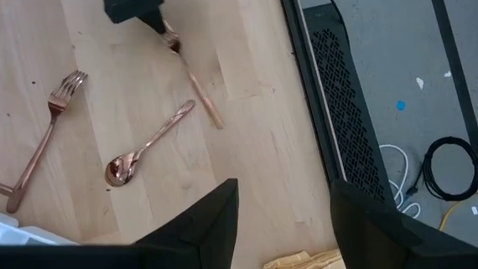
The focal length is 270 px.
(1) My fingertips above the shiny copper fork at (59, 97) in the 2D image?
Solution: nope
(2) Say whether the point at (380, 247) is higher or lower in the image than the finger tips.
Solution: lower
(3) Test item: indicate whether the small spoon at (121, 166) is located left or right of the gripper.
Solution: left
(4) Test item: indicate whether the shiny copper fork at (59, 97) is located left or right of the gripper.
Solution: left
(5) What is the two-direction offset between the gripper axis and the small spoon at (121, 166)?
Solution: left: 0.195 meters, down: 0.101 meters
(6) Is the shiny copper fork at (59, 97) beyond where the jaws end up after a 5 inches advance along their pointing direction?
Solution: yep
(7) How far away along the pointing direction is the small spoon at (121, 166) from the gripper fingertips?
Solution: about 0.236 meters
